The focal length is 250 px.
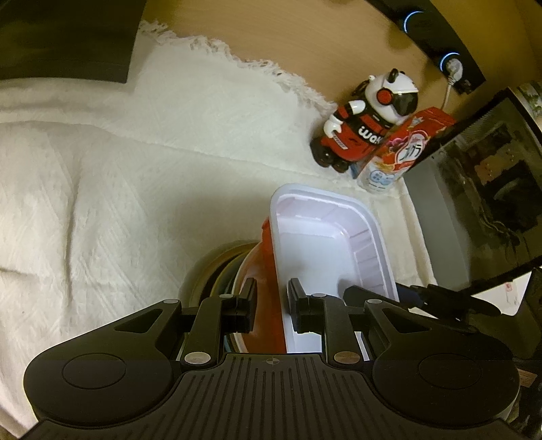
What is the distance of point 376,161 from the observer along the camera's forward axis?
45.5 centimetres

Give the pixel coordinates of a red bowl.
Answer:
(267, 305)

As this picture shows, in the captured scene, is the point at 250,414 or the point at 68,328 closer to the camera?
the point at 250,414

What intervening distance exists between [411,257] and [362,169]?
0.232 meters

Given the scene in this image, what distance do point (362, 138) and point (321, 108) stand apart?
0.117m

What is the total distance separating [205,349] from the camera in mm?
64

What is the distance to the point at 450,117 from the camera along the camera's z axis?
0.390 meters

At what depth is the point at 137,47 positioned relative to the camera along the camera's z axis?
0.826 feet

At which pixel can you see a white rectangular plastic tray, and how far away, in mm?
(325,237), 232 mm

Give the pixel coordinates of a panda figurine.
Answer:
(365,118)

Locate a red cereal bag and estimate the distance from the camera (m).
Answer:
(403,149), 0.424 m

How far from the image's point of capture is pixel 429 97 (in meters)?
0.461

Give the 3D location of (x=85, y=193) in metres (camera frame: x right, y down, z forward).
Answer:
(-0.215, -0.035, 0.232)

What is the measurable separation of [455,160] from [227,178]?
516mm

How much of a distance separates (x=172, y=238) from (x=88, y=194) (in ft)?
0.386

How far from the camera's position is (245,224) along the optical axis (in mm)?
349

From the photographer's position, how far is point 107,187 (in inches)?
10.04

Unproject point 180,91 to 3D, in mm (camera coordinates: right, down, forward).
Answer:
(-135, -193, 317)

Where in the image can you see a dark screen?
[481, 183]

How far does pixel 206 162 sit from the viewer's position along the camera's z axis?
350mm

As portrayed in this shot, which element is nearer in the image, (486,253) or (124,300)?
(124,300)

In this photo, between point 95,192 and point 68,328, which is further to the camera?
point 95,192
